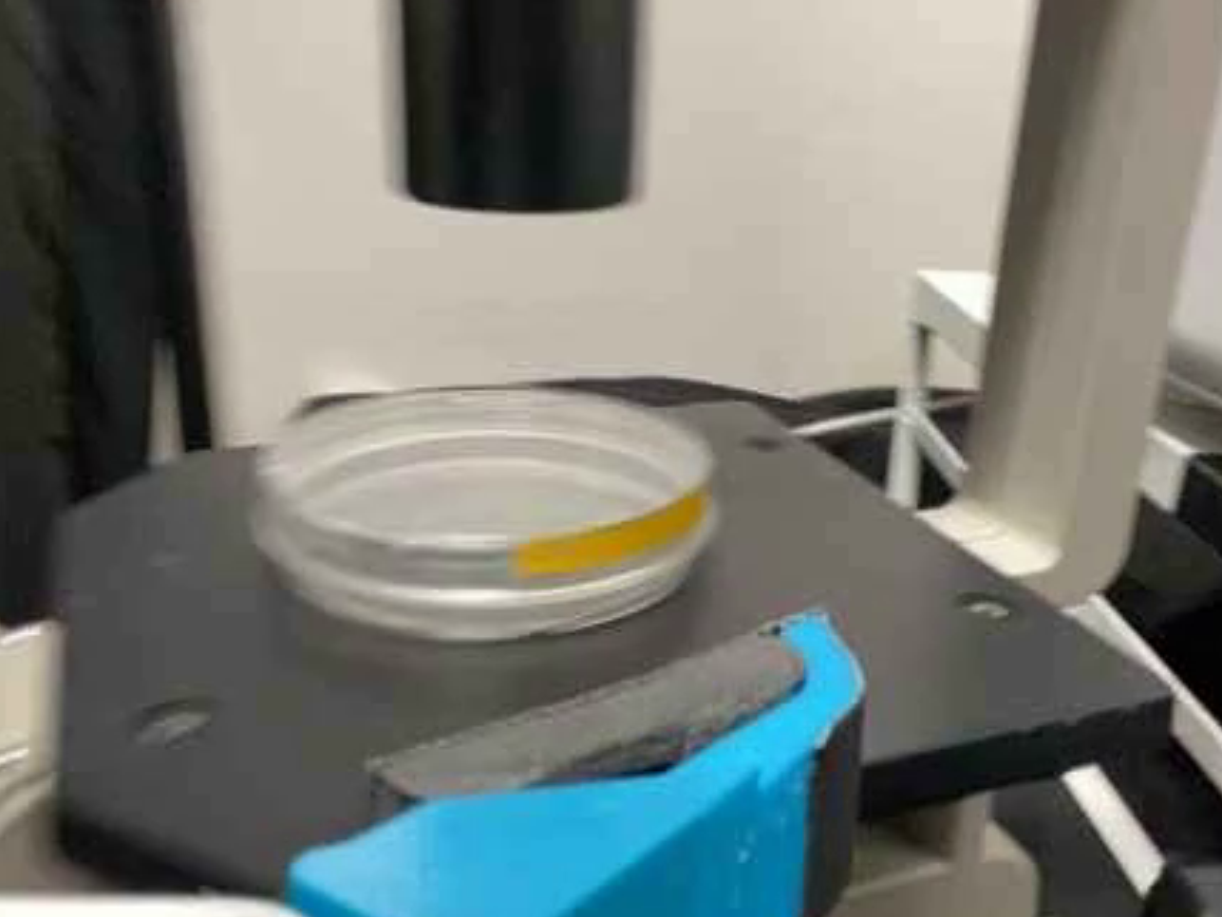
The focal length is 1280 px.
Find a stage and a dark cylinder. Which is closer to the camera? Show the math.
Stage: at (952, 642), depth ≈ 25.2 cm
Dark cylinder: at (517, 15), depth ≈ 21.3 cm
Comparison: 21.3 < 25.2
Answer: dark cylinder
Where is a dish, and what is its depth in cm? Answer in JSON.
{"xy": [488, 516], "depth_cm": 24.7}
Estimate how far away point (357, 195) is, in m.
0.946
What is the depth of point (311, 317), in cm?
97.4
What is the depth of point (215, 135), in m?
0.918
